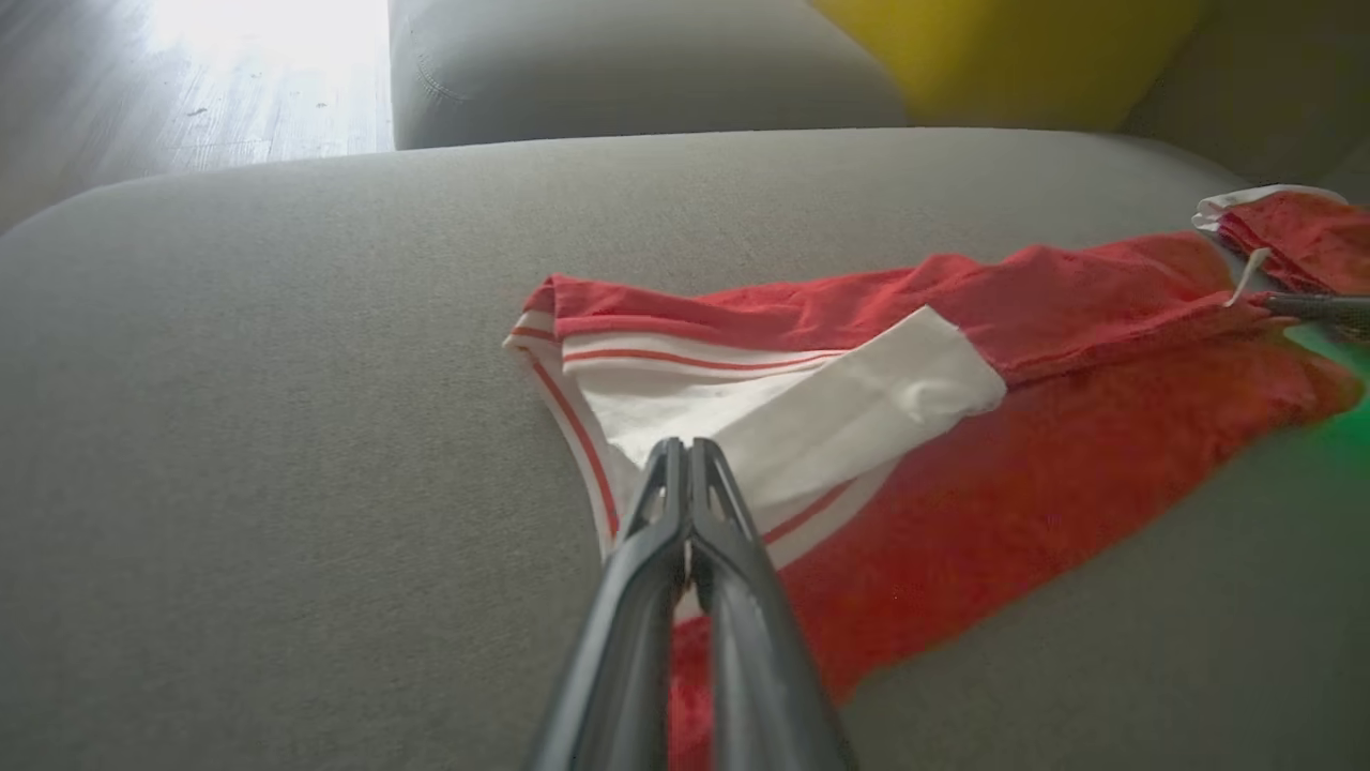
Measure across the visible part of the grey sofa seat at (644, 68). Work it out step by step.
Actual size ≈ 54.2 cm
Edge pixels: (392, 74), (876, 63)
Apparent size = sqrt((876 - 392)^2 + (74 - 63)^2) = 484 px
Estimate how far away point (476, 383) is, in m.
0.206
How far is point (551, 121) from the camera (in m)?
0.477
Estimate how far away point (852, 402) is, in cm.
15.5
